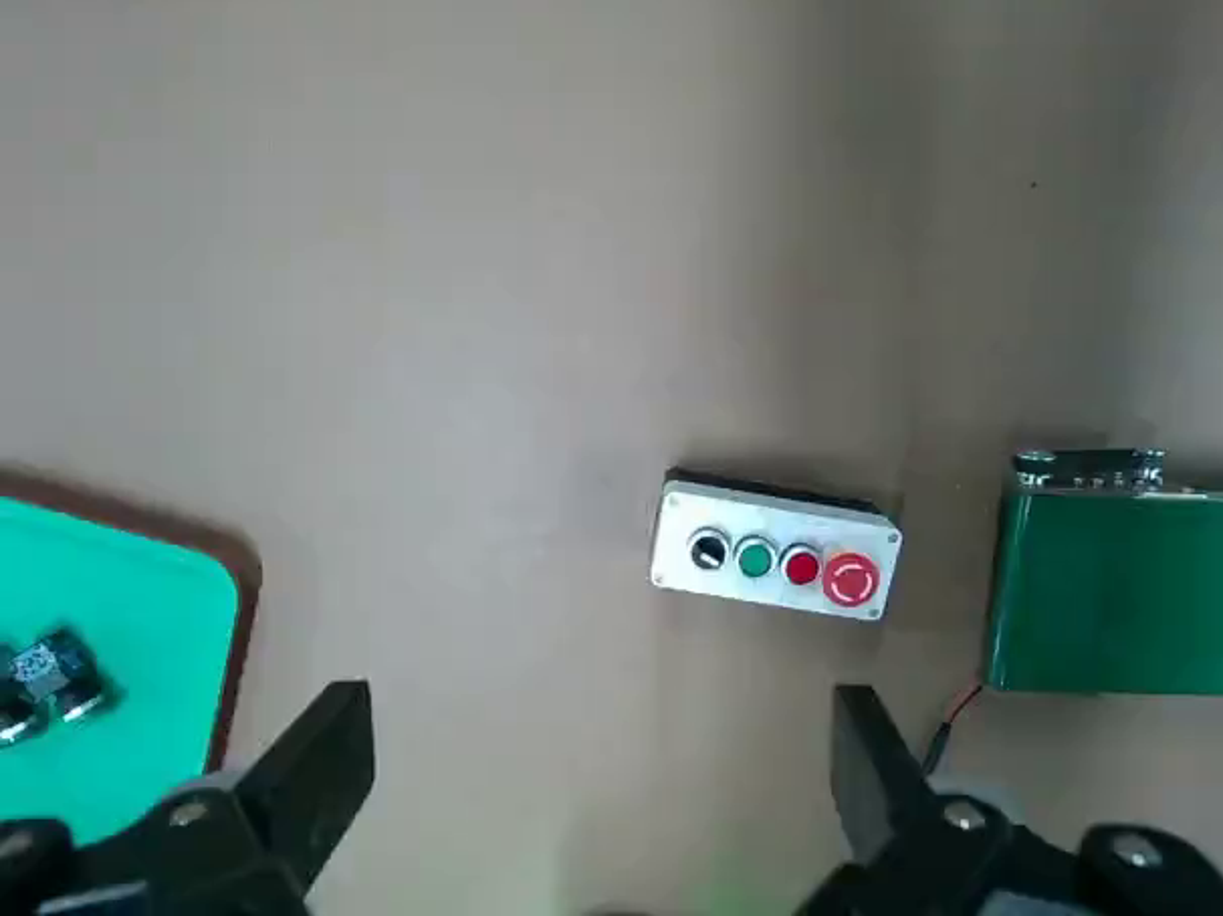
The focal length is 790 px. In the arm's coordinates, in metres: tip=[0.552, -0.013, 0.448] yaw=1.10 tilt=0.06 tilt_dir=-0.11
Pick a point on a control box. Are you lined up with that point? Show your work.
Control box: at (733, 537)
Where the gripper would land: (635, 401)
Error right in the image ≈ 0.070 m
Error up in the image ≈ -0.089 m
Image right, in the arm's axes = (cos(yaw), sin(yaw)) = (cos(1.10), sin(1.10)) = (0.454, 0.891)
Image up, in the arm's axes = (-sin(yaw), cos(yaw)) = (-0.891, 0.454)
Move = error right × image right + error up × image up = 0.070 × (0.454, 0.891) + (-0.089) × (-0.891, 0.454) = (0.111, 0.022) m
Goal = tip + move = (0.552, -0.013) + (0.111, 0.022) = (0.663, 0.009) m
Length of the move = √(0.111² + 0.022²) = 0.113 m
Lined up (within 0.02 m)? 0.113 ≥ 0.02, so no
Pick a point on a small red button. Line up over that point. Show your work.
Small red button: at (850, 574)
Where the gripper would land: (635, 401)
Error right in the image ≈ 0.150 m
Error up in the image ≈ -0.112 m
Image right, in the arm's axes = (cos(yaw), sin(yaw)) = (cos(1.10), sin(1.10)) = (0.454, 0.891)
Image up, in the arm's axes = (-sin(yaw), cos(yaw)) = (-0.891, 0.454)
Move = error right × image right + error up × image up = 0.150 × (0.454, 0.891) + (-0.112) × (-0.891, 0.454) = (0.168, 0.083) m
Goal = tip + move = (0.552, -0.013) + (0.168, 0.083) = (0.720, 0.070) m
Length of the move = √(0.168² + 0.083²) = 0.187 m
Already lined up (within 0.02 m)? 0.187 ≥ 0.02, so no
